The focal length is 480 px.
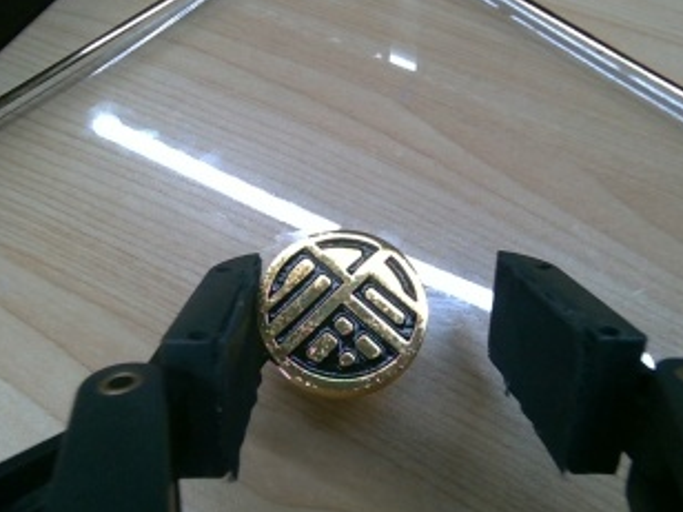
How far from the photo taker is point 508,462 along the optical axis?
0.355ft

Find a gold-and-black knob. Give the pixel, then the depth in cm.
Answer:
(344,313), 8.2 cm

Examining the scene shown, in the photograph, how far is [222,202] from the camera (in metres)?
0.136

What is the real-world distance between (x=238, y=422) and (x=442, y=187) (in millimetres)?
91

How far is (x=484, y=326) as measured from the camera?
0.121m

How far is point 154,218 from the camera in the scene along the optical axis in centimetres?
13.4

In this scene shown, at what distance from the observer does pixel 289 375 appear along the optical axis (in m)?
0.082

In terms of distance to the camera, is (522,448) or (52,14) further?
(52,14)

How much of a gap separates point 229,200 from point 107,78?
6.5cm

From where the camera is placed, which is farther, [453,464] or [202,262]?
[202,262]

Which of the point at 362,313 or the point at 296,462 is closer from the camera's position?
the point at 362,313

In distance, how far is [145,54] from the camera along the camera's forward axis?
0.161 meters

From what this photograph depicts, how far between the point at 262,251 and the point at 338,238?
0.161 feet

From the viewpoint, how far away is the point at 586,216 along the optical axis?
13.5 cm

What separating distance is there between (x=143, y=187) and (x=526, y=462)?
0.123 metres

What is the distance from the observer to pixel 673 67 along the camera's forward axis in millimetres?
157

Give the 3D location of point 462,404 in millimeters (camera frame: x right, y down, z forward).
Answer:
(28, 35, 113)

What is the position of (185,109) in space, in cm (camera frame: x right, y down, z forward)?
(-4.9, -4.6, 15.1)
